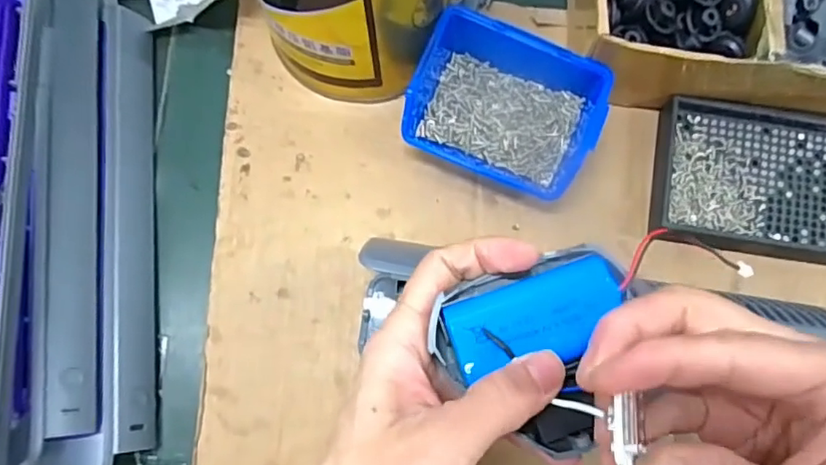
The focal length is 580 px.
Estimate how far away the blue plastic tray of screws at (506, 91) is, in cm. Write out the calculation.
Edges: (417, 65), (598, 142)
True span: about 12.2 cm
Apparent span = sqrt((598 - 417)^2 + (142 - 65)^2) = 197 px
Depth = focal length * true span / apparent span = 580 * 12.2 / 197 = 35.9 cm
